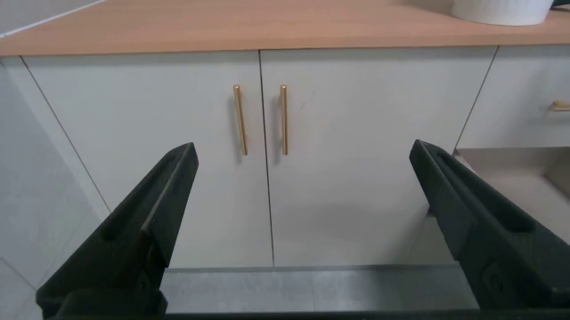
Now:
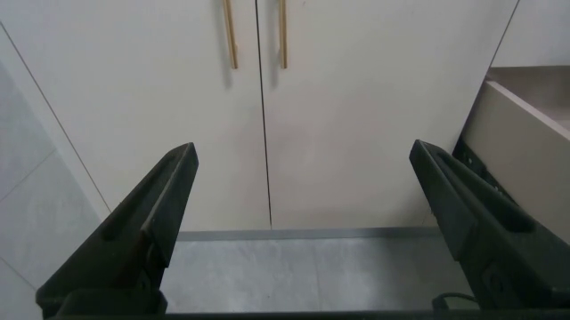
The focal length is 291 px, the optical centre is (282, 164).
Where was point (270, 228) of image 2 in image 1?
[272, 264]
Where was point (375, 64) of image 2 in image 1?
[361, 146]
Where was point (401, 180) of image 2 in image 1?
[386, 229]
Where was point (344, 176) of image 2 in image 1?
[337, 225]
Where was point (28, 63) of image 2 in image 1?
[74, 146]
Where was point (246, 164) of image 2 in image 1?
[252, 217]
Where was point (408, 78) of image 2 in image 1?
[389, 156]
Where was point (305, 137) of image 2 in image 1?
[303, 197]
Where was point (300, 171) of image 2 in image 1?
[299, 222]
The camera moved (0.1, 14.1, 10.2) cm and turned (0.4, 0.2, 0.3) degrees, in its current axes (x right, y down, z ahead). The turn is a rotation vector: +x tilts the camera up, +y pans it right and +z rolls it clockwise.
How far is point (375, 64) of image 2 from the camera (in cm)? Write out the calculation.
Same point in image 1: (361, 146)
Lens distortion: small
Corrected for the turn = (361, 146) rotated by (-0.4, -0.2, -0.3) degrees = (360, 148)
Shift in y = 148 − 64 = 84 px
Pixels from centre = 148 − 164 = -16 px
Depth = (focal length × move down − pixels from centre × move ahead) / shift = (291 × 14.1 − (-16) × 10.2) / 84 = (4103.1 − (-163.2)) / 84 = 4266.3 / 84 = 50.8 cm
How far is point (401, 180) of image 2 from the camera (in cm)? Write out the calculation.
Same point in image 1: (386, 229)
Lens distortion: small
Corrected for the turn = (386, 229) rotated by (-0.4, -0.2, -0.3) degrees = (385, 231)
Shift in y = 231 − 180 = 51 px
Pixels from centre = 231 − 164 = 67 px
Depth = (focal length × move down − pixels from centre × move ahead) / shift = (291 × 14.1 − 67 × 10.2) / 51 = (4103.1 − 683.4) / 51 = 3419.7 / 51 = 67.1 cm
